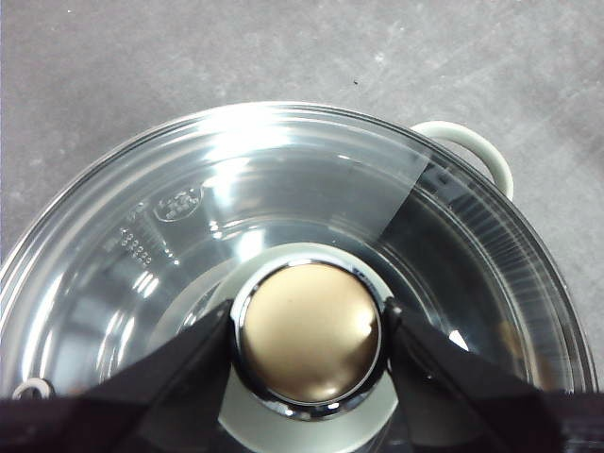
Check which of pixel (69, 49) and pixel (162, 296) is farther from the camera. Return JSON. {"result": "pixel (69, 49)"}
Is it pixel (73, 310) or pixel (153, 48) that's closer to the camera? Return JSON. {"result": "pixel (73, 310)"}
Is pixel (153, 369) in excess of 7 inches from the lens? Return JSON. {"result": false}
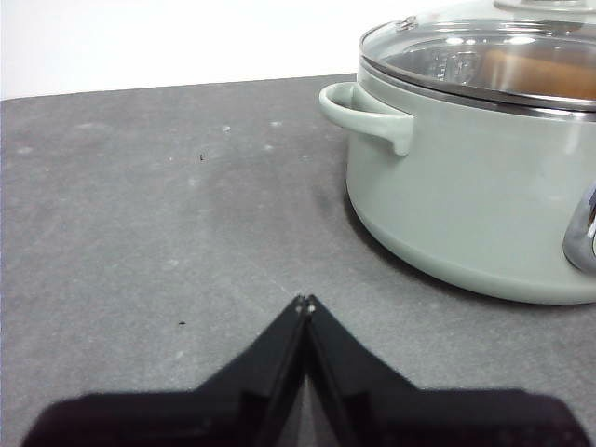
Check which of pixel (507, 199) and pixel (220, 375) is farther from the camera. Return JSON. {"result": "pixel (507, 199)"}
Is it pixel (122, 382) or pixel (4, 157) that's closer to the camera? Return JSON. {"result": "pixel (122, 382)"}
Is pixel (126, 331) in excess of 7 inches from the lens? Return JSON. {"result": true}
